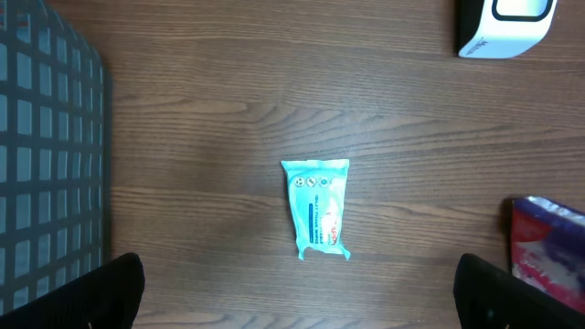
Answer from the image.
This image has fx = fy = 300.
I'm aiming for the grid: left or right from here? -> left
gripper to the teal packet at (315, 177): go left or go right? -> right
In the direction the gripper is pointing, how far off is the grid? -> 0.179 m
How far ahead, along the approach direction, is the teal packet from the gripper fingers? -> 0.261 m
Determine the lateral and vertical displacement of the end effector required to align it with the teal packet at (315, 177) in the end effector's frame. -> 0.027 m right / 0.107 m down
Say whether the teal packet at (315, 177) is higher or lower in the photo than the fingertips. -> higher
